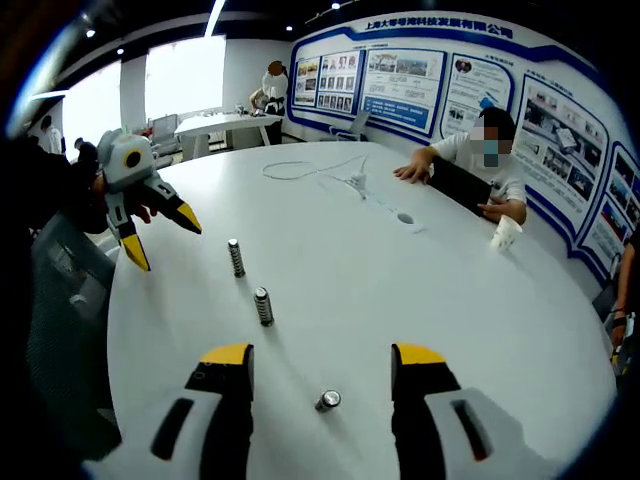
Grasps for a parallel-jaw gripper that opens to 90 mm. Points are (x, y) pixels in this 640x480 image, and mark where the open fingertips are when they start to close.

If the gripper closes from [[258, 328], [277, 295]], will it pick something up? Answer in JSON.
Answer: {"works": true}

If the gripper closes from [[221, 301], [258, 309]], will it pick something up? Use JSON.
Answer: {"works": false, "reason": "finger_hits_object"}

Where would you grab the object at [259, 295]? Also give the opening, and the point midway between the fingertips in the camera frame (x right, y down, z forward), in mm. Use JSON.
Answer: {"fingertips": [[245, 303], [284, 314]], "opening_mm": 45, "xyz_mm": [-63, 67, 213]}

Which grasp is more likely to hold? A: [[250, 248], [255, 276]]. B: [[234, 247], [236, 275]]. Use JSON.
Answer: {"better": "B", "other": "slips"}

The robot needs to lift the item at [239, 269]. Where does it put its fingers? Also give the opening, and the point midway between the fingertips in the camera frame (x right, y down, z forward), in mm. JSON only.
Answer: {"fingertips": [[224, 263], [249, 256]], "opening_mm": 36, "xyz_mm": [-115, 17, 263]}

